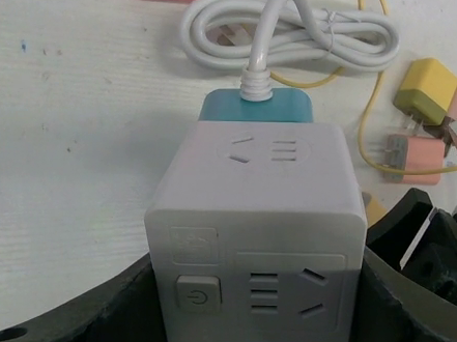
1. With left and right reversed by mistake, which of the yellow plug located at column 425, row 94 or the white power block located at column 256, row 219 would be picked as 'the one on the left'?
The yellow plug.
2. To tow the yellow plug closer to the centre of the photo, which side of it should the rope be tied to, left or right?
Left.
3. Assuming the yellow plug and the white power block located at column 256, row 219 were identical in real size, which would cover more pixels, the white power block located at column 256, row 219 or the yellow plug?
The white power block.
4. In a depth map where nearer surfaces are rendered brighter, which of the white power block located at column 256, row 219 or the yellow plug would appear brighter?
The white power block.
